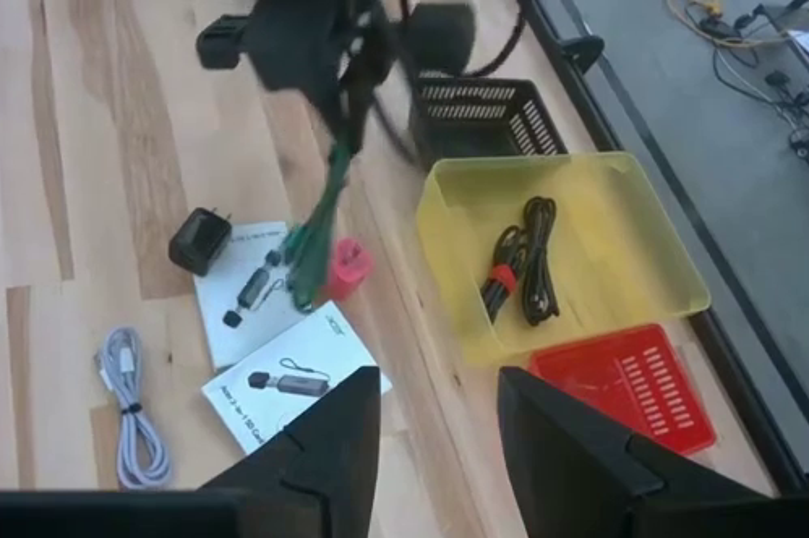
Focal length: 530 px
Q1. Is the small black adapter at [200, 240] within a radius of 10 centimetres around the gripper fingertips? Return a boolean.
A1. False

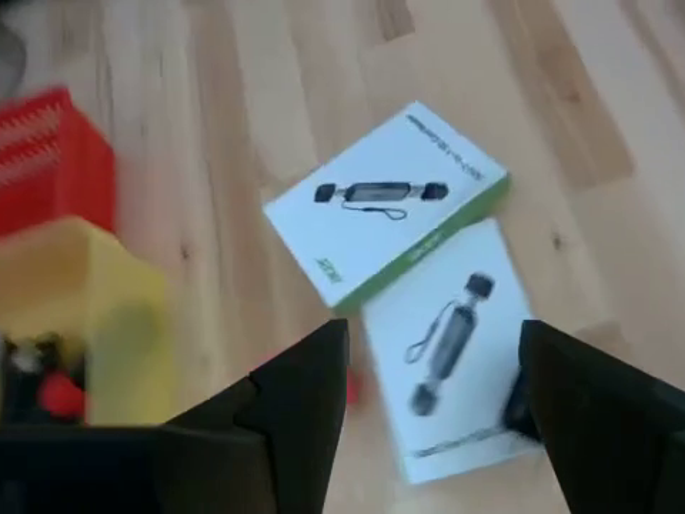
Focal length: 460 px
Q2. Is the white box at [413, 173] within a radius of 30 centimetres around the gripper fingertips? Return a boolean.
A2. True

